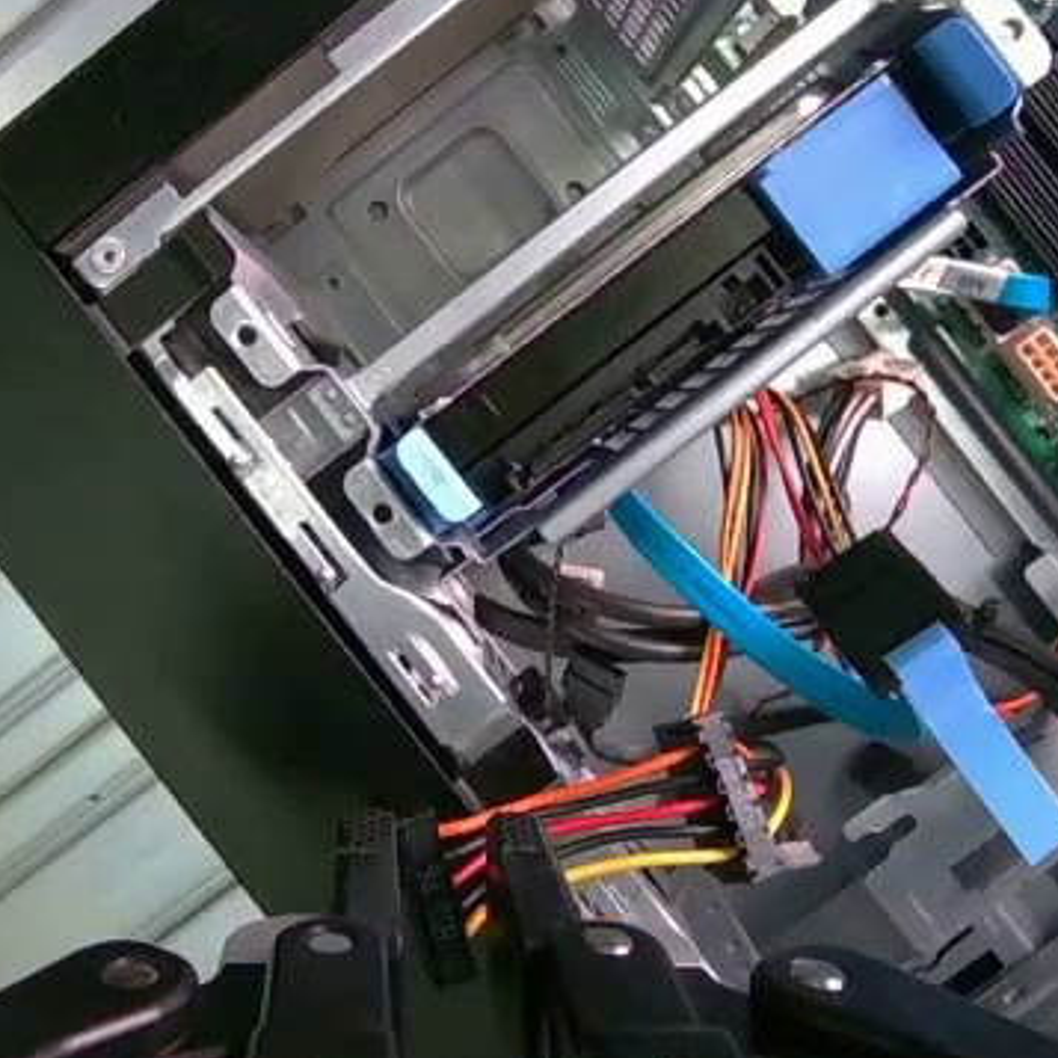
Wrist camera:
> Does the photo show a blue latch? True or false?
True.
